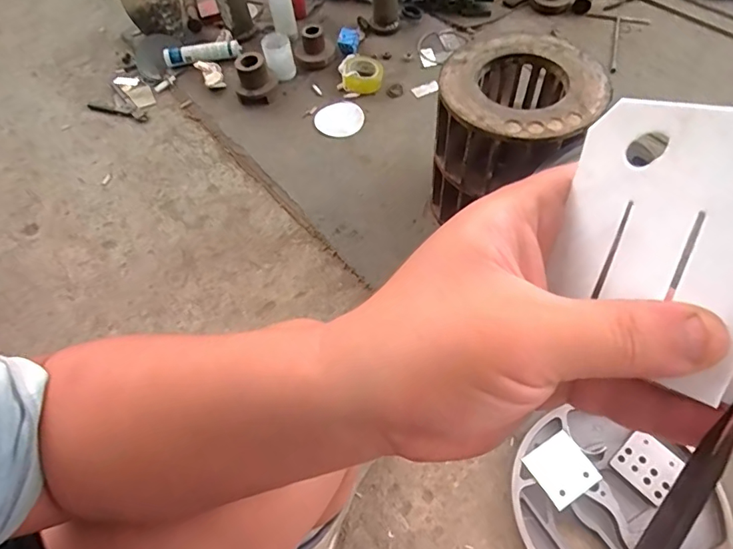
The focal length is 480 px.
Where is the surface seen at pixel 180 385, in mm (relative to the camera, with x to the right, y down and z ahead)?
(-90, 54, 232)

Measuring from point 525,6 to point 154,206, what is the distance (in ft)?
4.230

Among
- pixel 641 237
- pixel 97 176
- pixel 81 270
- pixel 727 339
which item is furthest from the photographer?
pixel 97 176

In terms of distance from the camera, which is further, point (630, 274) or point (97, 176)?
point (97, 176)

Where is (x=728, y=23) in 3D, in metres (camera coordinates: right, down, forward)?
(1.107, -0.769, 1.468)

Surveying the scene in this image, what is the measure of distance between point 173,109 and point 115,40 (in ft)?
1.545

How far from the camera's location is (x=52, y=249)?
114.1 centimetres

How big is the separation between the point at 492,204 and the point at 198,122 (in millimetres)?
1307

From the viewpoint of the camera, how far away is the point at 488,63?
90.3 centimetres

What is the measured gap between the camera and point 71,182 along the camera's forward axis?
4.083 feet

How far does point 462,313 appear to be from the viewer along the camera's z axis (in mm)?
154

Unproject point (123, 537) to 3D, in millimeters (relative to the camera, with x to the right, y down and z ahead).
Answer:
(-151, 163, 297)

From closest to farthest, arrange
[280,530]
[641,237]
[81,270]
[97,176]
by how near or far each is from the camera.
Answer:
[641,237], [280,530], [81,270], [97,176]

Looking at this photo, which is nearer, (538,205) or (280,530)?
(538,205)

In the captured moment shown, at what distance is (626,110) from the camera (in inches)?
6.77

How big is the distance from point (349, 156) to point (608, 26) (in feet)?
3.157

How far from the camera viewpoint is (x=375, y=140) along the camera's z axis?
1.288 metres

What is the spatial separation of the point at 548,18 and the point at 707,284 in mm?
1648

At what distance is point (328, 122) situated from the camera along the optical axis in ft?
4.226

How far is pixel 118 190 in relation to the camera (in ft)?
4.063

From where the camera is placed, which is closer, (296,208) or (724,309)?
(724,309)

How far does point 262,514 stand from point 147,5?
1550mm

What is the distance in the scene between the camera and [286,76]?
53.57 inches
